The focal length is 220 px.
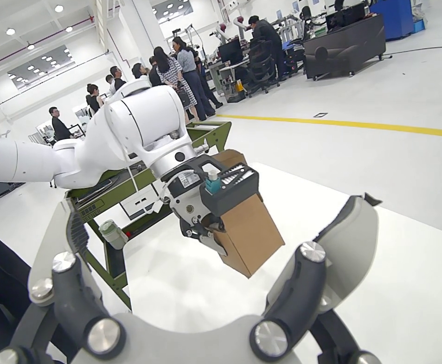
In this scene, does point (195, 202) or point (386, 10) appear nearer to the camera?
point (195, 202)

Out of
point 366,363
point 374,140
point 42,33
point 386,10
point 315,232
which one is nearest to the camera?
point 366,363

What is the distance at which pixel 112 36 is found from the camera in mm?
5430

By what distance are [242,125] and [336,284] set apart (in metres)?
3.46

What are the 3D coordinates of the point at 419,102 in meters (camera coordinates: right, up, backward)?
(1.835, 0.742, -2.148)

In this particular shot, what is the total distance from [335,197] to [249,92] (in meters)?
4.51

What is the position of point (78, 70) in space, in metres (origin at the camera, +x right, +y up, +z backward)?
(-3.561, 2.787, -5.135)

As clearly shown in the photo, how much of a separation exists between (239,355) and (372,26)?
4.75 meters

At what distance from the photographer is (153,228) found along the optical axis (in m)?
0.78

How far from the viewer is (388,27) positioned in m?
4.24

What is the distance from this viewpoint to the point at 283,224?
0.57 metres

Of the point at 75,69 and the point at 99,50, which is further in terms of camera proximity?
the point at 99,50

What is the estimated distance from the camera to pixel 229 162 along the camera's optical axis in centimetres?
30.2

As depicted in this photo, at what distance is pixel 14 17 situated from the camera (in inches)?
164.95

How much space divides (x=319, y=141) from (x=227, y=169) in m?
2.14

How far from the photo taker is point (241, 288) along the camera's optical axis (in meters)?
0.47

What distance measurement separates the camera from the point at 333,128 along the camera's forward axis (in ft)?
7.59

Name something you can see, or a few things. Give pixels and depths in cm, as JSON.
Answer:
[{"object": "worktop", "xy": [417, 251], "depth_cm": 40.7}, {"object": "carton", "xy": [252, 236], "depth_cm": 34.5}]
